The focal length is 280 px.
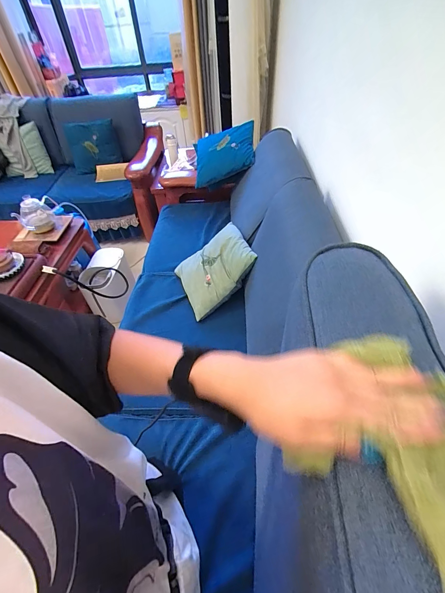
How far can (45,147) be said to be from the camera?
2.17m

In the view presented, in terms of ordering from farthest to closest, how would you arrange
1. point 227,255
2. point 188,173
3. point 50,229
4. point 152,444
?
1. point 188,173
2. point 50,229
3. point 227,255
4. point 152,444

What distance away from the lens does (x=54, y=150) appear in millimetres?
2179

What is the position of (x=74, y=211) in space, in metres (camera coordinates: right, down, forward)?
(-0.945, -0.543, 1.807)

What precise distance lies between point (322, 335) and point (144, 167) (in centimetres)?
209.1

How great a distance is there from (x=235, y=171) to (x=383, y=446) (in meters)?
1.56

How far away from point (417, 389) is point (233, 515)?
0.75 m

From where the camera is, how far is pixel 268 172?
1320 millimetres

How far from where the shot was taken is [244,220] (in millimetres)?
1290

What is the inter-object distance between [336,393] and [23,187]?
9.117 feet

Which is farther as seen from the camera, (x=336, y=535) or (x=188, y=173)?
(x=188, y=173)

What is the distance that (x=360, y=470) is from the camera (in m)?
0.21

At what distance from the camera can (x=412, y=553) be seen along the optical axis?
0.557 feet

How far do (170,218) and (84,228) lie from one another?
49.8 cm

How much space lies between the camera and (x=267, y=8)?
207.4cm

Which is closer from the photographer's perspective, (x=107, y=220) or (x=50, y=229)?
(x=50, y=229)

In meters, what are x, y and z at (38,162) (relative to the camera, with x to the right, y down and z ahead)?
(-1.443, -1.048, 2.211)

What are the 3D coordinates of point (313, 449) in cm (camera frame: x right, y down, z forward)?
(7.0, 11.7, 21.5)

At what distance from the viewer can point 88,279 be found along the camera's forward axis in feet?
5.02

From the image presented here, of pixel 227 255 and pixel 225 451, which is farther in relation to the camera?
pixel 227 255

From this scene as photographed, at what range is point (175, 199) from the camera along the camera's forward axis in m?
1.83

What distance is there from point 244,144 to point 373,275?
137.4 cm

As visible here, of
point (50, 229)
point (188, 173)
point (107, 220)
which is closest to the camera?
point (50, 229)
